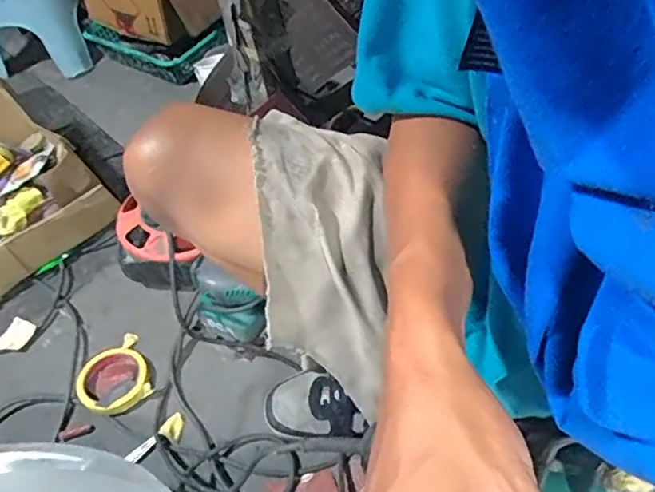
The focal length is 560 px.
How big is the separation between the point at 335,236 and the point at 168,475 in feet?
1.524

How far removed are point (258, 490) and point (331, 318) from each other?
1.086ft

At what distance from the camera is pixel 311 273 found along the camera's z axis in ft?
1.543

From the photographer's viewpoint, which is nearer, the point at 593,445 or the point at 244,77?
the point at 593,445

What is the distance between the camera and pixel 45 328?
877 mm

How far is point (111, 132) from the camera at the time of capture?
1.226 metres

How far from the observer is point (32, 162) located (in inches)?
40.99

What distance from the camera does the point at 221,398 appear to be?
784mm

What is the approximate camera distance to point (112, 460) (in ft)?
1.879

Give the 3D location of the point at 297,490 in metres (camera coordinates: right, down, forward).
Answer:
(-0.037, 0.303, 0.698)

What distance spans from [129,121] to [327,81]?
0.549 m

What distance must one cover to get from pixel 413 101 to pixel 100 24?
1.104 meters

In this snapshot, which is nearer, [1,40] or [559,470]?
[559,470]

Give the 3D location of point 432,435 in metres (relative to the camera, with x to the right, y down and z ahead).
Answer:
(0.043, 0.077, 0.229)

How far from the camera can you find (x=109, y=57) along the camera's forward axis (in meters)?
1.296

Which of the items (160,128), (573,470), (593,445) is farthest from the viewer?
(160,128)

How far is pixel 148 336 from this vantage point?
0.865 metres

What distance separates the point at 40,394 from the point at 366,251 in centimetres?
61.9

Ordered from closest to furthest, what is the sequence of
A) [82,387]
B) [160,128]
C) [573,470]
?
[573,470], [160,128], [82,387]

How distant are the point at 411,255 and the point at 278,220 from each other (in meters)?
0.174

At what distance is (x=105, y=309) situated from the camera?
0.906 m

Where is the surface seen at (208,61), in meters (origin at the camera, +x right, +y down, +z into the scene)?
(-0.212, -0.329, 1.005)
